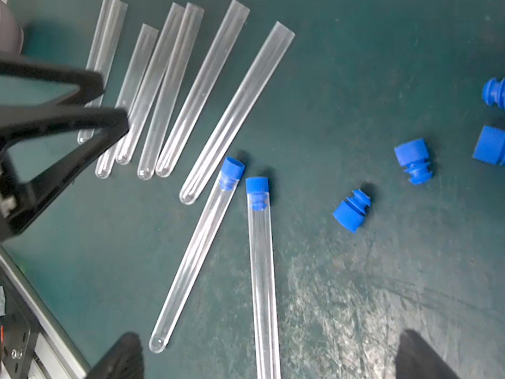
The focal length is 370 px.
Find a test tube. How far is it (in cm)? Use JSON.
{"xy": [230, 173], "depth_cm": 27.0}
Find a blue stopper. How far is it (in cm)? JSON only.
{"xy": [498, 148], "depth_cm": 17.2}
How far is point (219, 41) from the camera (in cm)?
30.9
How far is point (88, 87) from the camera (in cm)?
22.2
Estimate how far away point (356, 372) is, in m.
0.210
